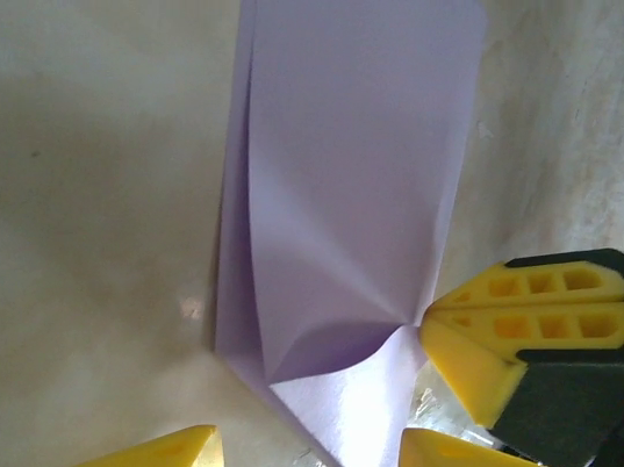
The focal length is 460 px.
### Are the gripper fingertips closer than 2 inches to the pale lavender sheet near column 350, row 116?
No

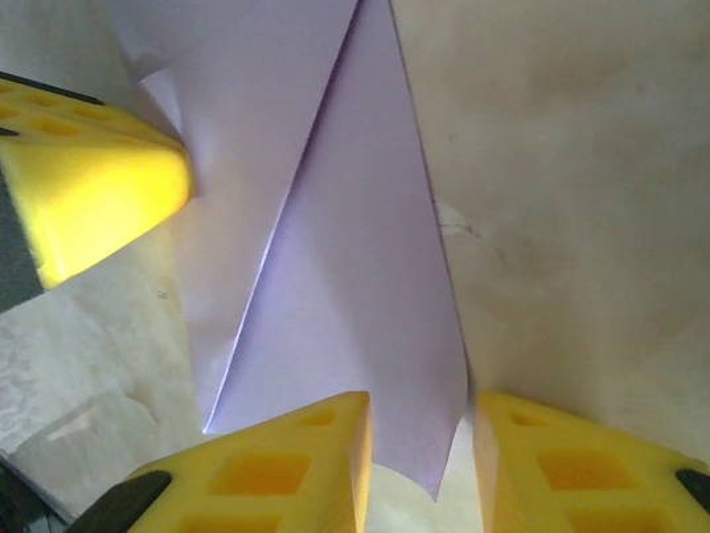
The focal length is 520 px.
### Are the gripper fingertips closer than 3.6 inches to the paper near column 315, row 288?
Yes

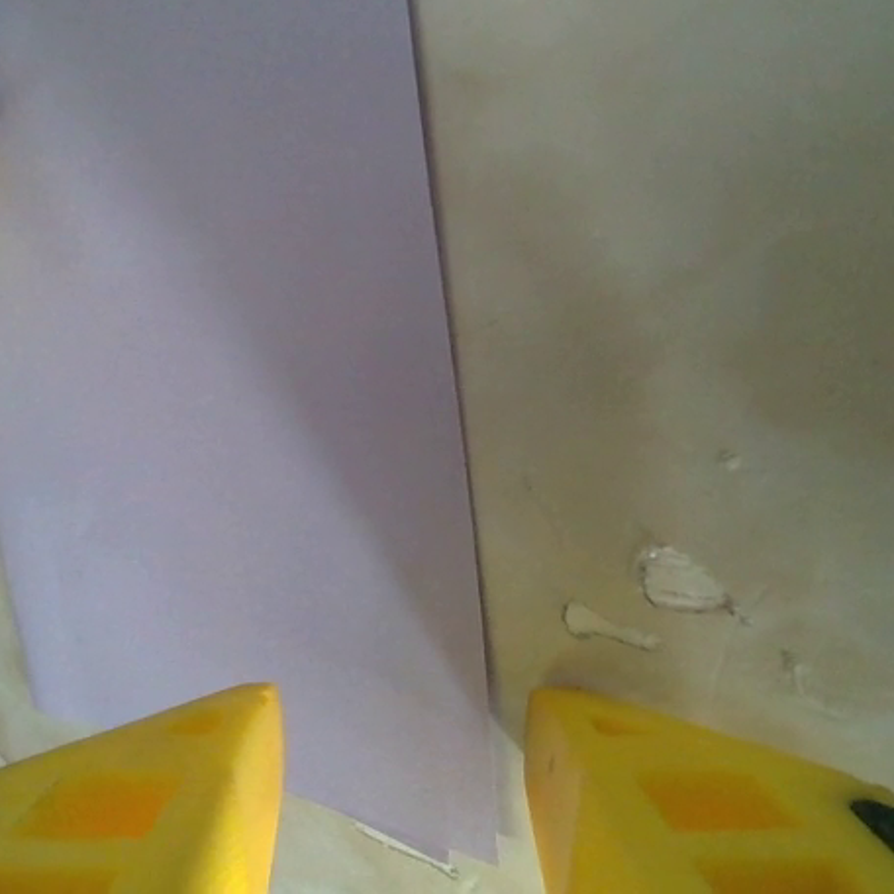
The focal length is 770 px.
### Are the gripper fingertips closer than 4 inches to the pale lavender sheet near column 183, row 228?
Yes

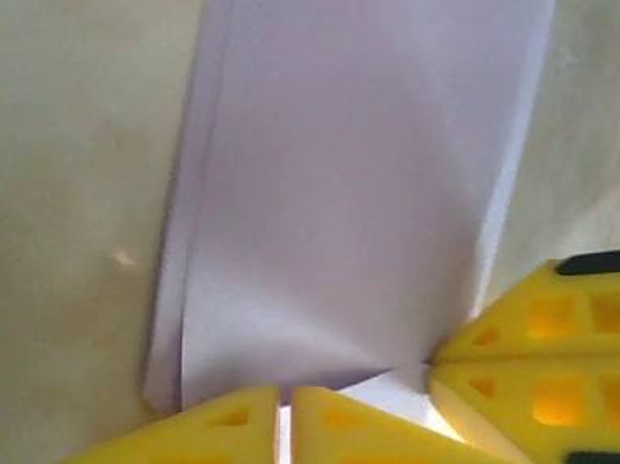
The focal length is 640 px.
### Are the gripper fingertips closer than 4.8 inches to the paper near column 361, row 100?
Yes

